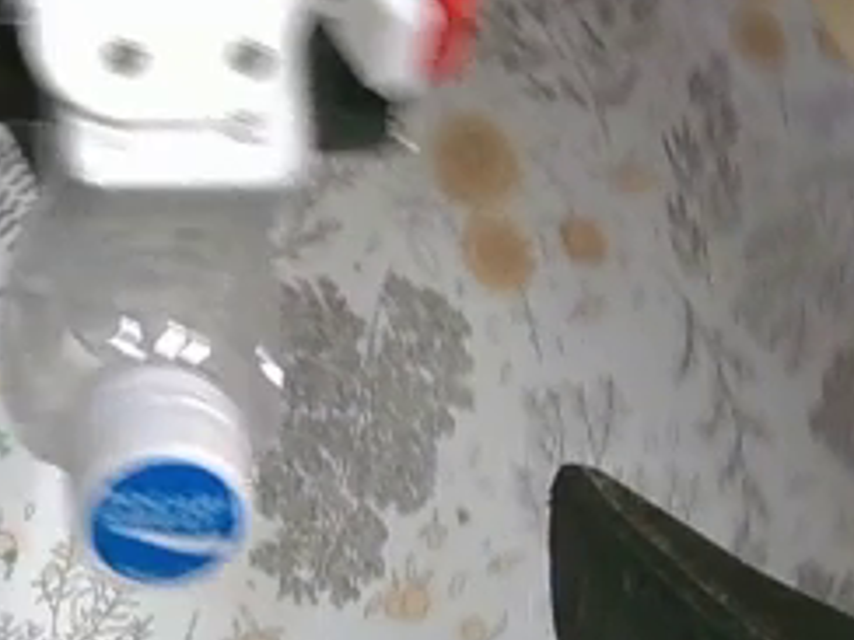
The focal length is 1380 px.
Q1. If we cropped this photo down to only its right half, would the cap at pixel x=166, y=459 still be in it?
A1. no

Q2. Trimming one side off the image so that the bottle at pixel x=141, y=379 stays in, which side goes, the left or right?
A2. right

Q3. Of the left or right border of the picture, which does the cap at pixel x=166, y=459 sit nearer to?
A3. left

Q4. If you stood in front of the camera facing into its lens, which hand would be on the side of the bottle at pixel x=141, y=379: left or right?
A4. right

